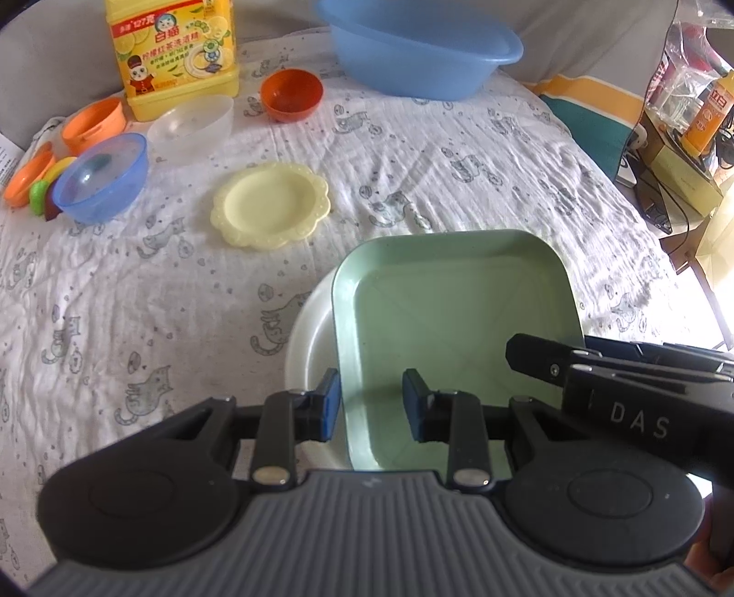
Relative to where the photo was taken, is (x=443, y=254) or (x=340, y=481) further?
(x=443, y=254)

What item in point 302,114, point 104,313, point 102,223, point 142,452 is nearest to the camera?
point 142,452

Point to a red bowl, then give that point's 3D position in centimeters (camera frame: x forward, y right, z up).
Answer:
(291, 94), at (31.6, -8.4, 21.5)

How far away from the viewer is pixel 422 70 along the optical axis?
1.028 feet

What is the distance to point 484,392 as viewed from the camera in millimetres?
165

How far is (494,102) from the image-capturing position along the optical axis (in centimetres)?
39.8

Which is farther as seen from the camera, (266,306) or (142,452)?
(266,306)

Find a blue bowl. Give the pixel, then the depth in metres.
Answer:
[103,177], 0.242 metres

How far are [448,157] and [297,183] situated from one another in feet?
0.502

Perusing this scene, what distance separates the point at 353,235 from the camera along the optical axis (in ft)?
0.846

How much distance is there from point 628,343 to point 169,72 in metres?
0.483

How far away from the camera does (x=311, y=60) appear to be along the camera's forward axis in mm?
393

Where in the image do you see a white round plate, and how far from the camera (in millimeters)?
(308, 340), 194 millimeters

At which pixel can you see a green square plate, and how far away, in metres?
(459, 312), 0.180 metres

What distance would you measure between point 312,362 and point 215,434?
0.117m

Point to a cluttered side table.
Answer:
(673, 138)

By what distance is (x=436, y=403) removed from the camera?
10.6 cm

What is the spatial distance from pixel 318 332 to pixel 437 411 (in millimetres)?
109

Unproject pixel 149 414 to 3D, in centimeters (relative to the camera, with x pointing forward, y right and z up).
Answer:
(17.3, -13.9, -7.5)

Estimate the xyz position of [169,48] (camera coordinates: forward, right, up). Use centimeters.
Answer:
(25.3, -22.3, 27.2)

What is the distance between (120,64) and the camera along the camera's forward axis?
24.5 cm

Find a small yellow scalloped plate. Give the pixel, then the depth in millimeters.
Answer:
(271,205), 265 millimeters

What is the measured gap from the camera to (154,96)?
0.972 feet
